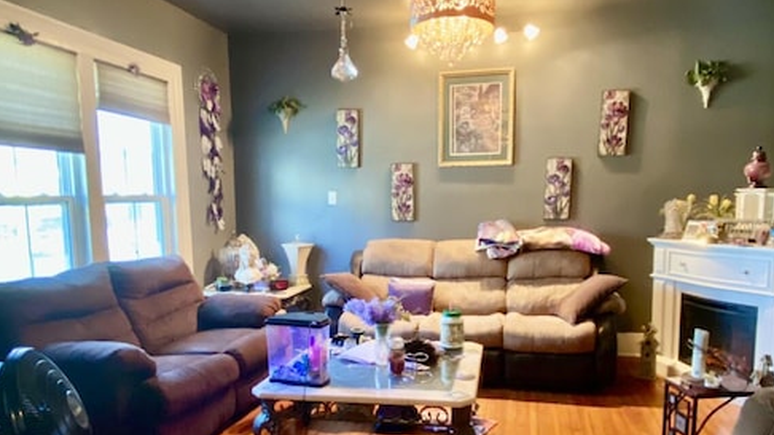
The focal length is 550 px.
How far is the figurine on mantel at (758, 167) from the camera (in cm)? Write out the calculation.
Edges: (759, 145), (759, 188)
True size ≈ 27.7 cm
Size in the image = 188 − 145 = 43 px
Distance = focal length × true size ÷ size in the image = 550 × 27.7 ÷ 43 = 354.3 cm
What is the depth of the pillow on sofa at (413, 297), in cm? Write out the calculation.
Edges: (387, 295), (433, 295)
True size ≈ 35.6 cm
Size in the image = 433 − 387 = 46 px
Distance = focal length × true size ÷ size in the image = 550 × 35.6 ÷ 46 = 425.7 cm
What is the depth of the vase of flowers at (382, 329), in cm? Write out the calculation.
Edges: (377, 298), (377, 365)
True size ≈ 34.9 cm
Size in the image = 365 − 298 = 67 px
Distance = focal length × true size ÷ size in the image = 550 × 34.9 ÷ 67 = 286.5 cm
